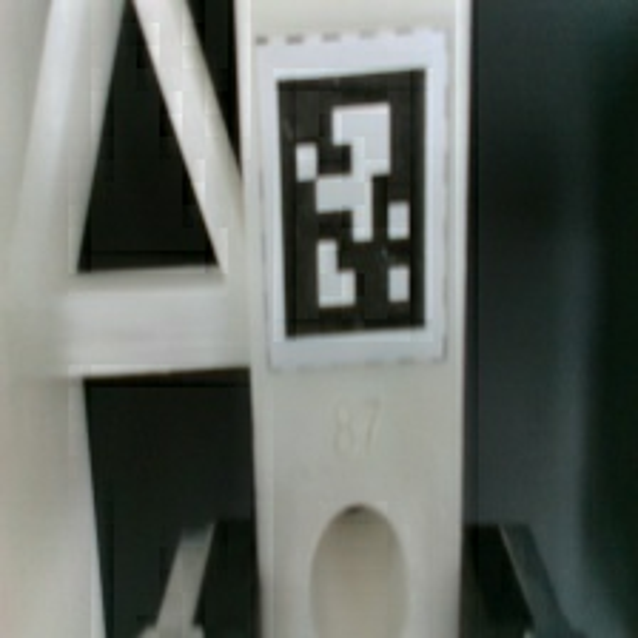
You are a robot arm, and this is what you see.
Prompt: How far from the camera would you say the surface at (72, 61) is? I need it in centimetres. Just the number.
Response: 6.8

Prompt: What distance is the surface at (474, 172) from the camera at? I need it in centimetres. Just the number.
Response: 8.9

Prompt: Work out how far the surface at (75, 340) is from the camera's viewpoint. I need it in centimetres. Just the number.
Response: 7.2

